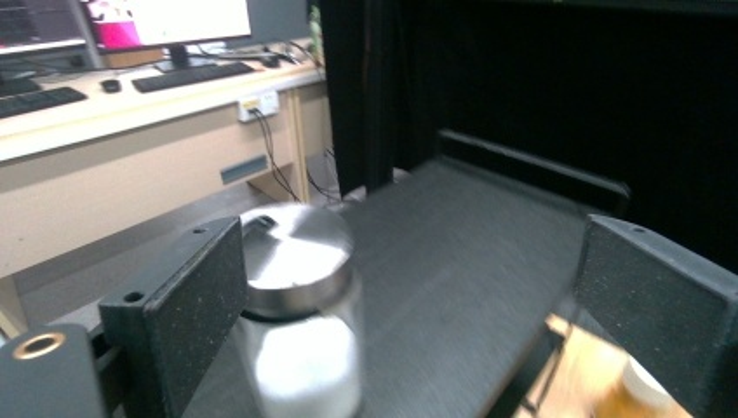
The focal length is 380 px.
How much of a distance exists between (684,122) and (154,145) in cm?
159.2

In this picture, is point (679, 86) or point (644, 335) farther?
point (679, 86)

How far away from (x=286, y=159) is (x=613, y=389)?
4.851ft

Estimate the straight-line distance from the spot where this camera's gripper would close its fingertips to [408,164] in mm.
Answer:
1504

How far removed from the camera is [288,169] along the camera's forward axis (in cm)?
184.8

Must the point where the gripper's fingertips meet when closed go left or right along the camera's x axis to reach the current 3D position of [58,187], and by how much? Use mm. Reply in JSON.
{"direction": "left", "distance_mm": 977}

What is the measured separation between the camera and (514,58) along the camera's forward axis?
116.3cm

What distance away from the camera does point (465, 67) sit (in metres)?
1.280

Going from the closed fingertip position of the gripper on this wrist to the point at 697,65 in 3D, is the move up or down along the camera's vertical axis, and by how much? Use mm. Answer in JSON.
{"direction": "up", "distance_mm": 348}

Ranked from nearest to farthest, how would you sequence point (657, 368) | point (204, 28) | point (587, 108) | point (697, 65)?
point (657, 368), point (697, 65), point (587, 108), point (204, 28)

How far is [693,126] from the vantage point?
933 millimetres

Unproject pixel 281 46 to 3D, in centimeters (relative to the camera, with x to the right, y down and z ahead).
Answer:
(-40.8, -76.8, 177.5)

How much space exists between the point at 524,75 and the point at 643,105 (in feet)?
1.075

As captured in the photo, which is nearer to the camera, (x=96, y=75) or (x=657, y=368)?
(x=657, y=368)

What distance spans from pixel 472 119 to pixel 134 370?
136.5 cm

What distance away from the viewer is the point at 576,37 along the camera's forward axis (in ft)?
3.384

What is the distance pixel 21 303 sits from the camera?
1480 mm

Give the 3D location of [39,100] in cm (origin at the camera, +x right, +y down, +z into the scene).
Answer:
(-106.7, -35.4, 121.6)

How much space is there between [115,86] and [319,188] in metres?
1.070

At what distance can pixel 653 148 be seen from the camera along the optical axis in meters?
1.003

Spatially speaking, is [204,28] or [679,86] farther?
[204,28]

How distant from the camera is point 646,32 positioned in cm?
92.9

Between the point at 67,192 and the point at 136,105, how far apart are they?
1.156 ft

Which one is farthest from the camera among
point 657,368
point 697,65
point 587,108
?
point 587,108

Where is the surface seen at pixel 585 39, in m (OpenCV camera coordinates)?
(0.594, -0.462, 1.018)

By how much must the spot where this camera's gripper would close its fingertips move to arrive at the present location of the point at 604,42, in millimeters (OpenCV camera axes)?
(619, -448, 880)

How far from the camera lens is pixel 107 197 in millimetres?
1280
